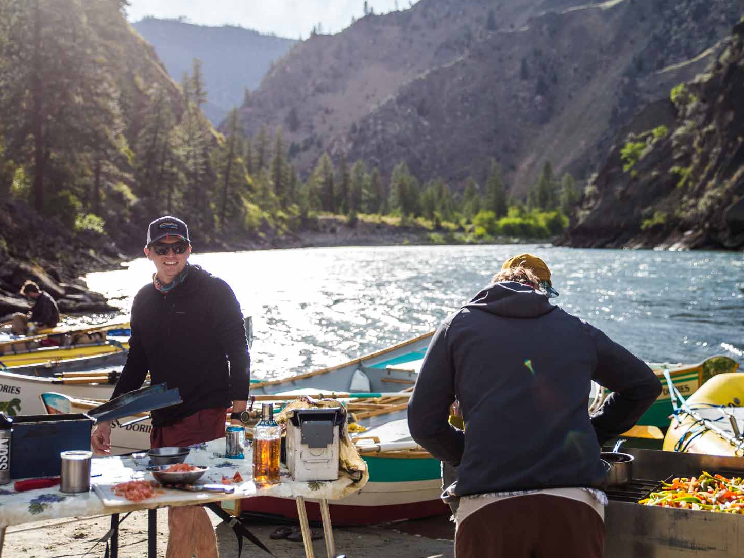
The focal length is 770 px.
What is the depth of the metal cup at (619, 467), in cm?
453.1
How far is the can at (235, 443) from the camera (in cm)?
467.2
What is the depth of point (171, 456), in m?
4.414
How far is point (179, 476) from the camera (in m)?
3.992
